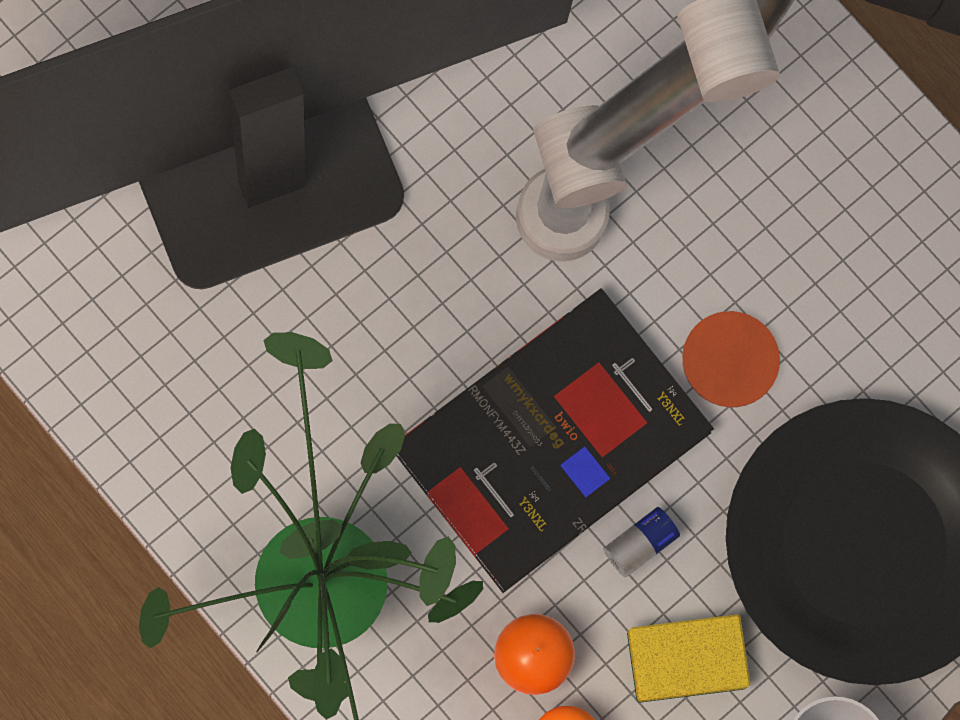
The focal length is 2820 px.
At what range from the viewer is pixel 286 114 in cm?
231.1

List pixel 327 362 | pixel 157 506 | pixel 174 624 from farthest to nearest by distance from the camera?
pixel 174 624 > pixel 157 506 > pixel 327 362

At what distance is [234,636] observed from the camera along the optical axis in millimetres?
2459

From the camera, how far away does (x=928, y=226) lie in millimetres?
2575

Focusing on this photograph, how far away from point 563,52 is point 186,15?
58.7 centimetres

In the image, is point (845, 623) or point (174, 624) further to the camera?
point (174, 624)

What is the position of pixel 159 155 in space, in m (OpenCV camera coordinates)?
(-0.270, -0.172, 2.373)

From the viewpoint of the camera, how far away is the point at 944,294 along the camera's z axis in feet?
8.40

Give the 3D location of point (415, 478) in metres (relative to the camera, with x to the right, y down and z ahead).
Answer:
(-0.057, 0.105, 2.497)

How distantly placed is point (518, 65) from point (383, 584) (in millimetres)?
520

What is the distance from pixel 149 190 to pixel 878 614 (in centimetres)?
75.2

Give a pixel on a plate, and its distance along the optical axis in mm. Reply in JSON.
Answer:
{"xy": [853, 541], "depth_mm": 2503}

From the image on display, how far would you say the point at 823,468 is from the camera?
2.52 metres

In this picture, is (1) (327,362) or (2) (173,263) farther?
(2) (173,263)

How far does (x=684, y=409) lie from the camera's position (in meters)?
2.50

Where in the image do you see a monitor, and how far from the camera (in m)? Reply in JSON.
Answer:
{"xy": [246, 104], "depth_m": 2.273}

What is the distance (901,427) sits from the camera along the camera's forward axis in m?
2.51

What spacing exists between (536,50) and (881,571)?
0.57m

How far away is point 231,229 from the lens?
99.53 inches
